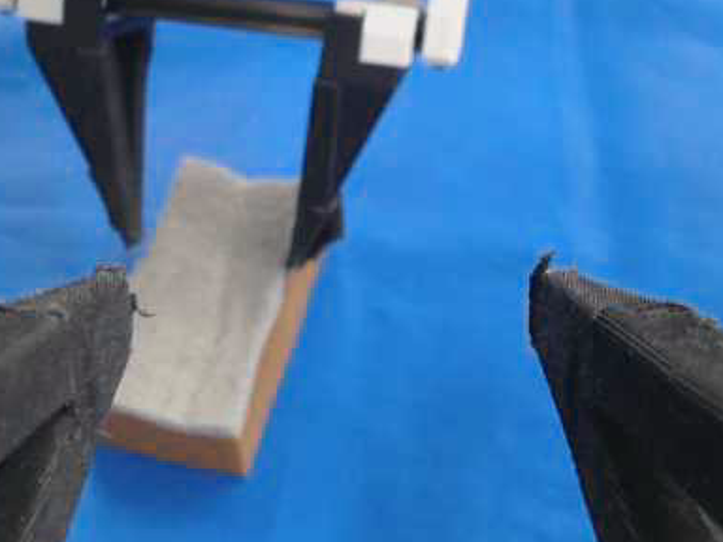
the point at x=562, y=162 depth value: 48.0 centimetres
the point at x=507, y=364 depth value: 42.1 centimetres
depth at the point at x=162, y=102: 49.7 centimetres
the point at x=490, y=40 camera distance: 52.2 centimetres
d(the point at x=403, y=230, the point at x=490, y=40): 11.5 centimetres
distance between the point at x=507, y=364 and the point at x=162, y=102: 18.5 centimetres
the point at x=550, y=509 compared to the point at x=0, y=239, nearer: the point at x=550, y=509
